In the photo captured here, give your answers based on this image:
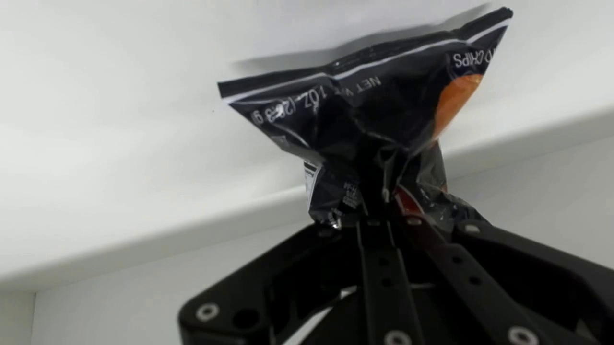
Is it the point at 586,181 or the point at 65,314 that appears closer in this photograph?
the point at 586,181

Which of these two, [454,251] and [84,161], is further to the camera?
[84,161]

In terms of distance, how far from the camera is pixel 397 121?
0.443 feet

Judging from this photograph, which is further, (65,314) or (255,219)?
(65,314)

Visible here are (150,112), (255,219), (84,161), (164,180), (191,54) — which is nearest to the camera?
(191,54)

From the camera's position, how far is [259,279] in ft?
0.316

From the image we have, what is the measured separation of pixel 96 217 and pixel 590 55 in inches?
14.46

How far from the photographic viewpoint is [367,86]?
130 millimetres

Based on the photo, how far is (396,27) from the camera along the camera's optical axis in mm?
157

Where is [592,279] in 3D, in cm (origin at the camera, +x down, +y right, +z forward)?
(2.9, 7.3, 9.1)

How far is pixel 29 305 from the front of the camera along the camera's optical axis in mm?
415

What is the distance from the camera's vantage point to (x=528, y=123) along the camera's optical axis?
0.293m

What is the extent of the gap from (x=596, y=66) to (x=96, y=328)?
523 mm

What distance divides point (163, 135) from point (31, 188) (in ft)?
0.325

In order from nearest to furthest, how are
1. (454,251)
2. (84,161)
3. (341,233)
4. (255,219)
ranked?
(454,251) < (341,233) < (84,161) < (255,219)

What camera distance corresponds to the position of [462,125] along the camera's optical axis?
10.63 inches

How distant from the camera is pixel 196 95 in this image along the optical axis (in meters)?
0.173

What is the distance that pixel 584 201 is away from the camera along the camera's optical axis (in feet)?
1.138

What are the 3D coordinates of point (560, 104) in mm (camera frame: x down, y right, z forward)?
(-50, 196, 274)

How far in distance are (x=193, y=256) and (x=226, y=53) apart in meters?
0.300

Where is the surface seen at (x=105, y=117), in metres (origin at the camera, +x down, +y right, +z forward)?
(-0.026, -0.102, 0.174)

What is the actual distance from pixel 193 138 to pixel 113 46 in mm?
74

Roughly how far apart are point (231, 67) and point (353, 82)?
63mm
